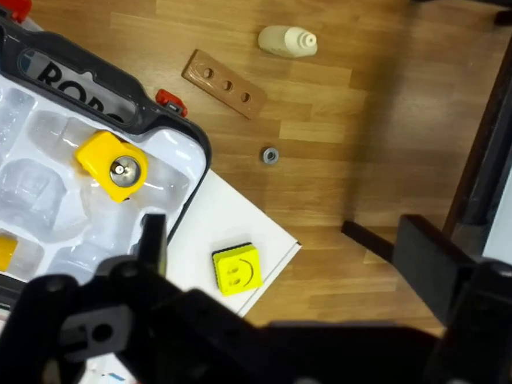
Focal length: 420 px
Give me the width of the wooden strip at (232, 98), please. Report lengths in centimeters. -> The wooden strip at (232, 98): about 4 centimeters.
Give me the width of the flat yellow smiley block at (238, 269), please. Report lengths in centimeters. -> The flat yellow smiley block at (238, 269): about 5 centimeters.
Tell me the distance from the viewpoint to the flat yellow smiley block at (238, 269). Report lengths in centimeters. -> That's 49 centimeters.
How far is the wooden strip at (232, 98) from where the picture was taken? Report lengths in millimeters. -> It's about 567 millimeters away.
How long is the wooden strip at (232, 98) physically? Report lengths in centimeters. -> 12 centimeters.
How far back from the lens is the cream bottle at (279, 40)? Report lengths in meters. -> Somewhere near 0.50 meters.
